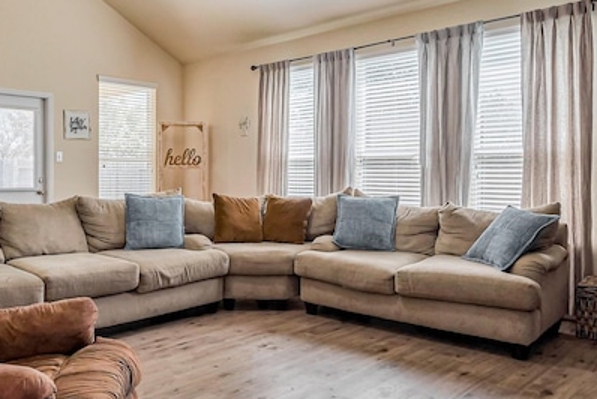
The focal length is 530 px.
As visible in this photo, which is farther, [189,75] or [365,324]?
[189,75]

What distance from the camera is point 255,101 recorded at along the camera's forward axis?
629 centimetres

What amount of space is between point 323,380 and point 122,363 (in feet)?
4.45

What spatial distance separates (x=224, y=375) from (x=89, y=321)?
3.46 ft

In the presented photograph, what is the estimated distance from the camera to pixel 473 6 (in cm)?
464

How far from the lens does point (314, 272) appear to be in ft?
13.9

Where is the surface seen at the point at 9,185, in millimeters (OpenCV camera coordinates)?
(-3090, -146, 5374)

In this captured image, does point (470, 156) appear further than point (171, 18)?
No

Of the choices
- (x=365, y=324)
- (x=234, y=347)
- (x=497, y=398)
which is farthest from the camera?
(x=365, y=324)

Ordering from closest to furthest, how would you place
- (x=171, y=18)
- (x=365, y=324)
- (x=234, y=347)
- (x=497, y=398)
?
(x=497, y=398), (x=234, y=347), (x=365, y=324), (x=171, y=18)

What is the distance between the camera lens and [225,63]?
6.57 metres

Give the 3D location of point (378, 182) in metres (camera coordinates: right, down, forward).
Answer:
(0.76, -0.18, 5.31)

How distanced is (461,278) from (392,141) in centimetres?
195

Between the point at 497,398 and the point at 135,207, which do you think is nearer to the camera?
the point at 497,398

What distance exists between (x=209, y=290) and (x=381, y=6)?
3058 mm

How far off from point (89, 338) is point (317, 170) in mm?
3789

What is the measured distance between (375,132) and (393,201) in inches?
37.6

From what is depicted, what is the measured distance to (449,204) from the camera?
4517mm

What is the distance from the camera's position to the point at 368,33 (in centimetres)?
530

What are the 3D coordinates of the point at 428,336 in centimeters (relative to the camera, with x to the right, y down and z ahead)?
(87, 93, 385)

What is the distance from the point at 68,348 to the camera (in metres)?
2.05

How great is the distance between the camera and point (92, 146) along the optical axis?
603 cm

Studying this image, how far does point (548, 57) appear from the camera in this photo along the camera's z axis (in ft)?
13.8
